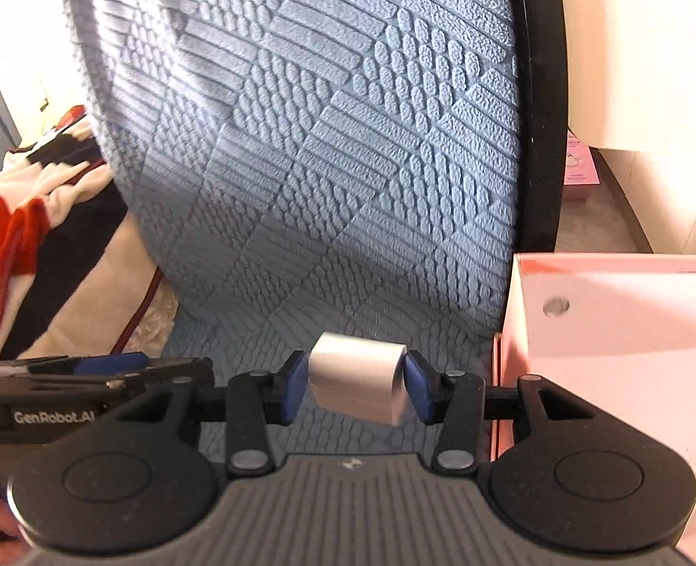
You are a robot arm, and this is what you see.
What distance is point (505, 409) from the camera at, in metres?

I'd say 0.085 m.

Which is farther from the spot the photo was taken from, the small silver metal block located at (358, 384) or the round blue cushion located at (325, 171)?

It's the round blue cushion.

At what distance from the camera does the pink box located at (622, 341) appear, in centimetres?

Estimated at 24.4 cm.

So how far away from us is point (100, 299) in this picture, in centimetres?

It's about 28.8 cm away.

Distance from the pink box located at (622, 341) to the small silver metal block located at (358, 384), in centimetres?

It comes to 27.5 cm.

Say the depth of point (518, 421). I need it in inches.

Estimated at 3.0 in.

